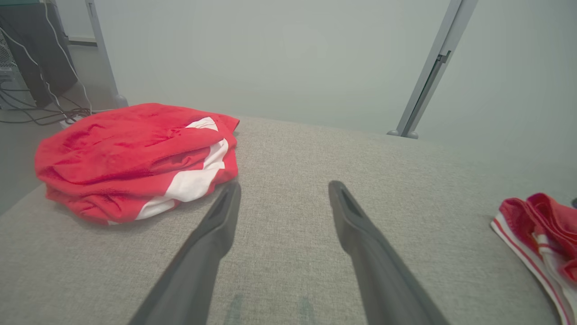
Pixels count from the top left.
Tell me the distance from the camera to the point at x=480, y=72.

The estimated depth of the point at x=480, y=72 from the camera is 66.1cm.

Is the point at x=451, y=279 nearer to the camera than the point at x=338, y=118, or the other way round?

Measured from the camera, the closer of the point at x=338, y=118 and the point at x=451, y=279 is the point at x=451, y=279.

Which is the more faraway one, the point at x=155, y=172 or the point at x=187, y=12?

Ranking the point at x=155, y=172 and the point at x=187, y=12 by depth, the farther comes out as the point at x=187, y=12.

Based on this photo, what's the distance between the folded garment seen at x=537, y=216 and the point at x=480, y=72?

The distance from the folded garment seen at x=537, y=216 to the point at x=480, y=72 is 66.5cm.

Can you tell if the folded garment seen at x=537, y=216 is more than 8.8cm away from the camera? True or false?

True.

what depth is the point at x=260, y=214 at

The range from the camera to the point at x=260, y=214 is 21.6cm.

